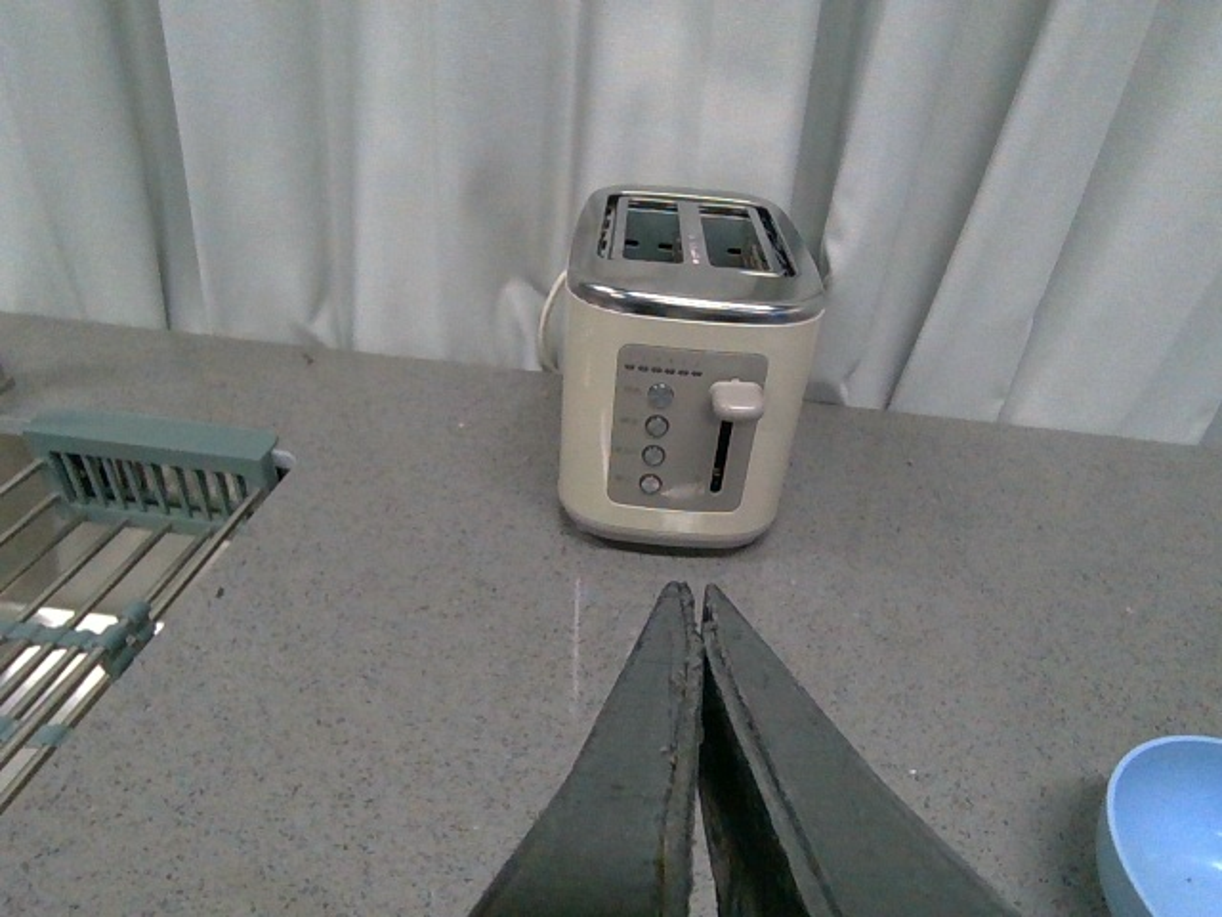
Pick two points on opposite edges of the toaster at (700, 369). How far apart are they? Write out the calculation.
Physical size ≈ 14.1 cm
Opposite edges: (564, 356), (805, 380)
Apparent size = sqrt((805 - 564)^2 + (380 - 356)^2) = 242 px
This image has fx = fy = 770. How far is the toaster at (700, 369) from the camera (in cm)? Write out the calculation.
Depth = focal length * physical size / apparent size = 770 * 14.1 / 242 = 44.9 cm
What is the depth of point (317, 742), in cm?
37.3
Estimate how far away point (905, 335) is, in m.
0.67
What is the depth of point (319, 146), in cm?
65.2
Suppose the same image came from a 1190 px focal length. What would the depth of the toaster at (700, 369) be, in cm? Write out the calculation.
Depth = focal length * physical size / apparent size = 1190 * 14.1 / 242 = 69.3 cm
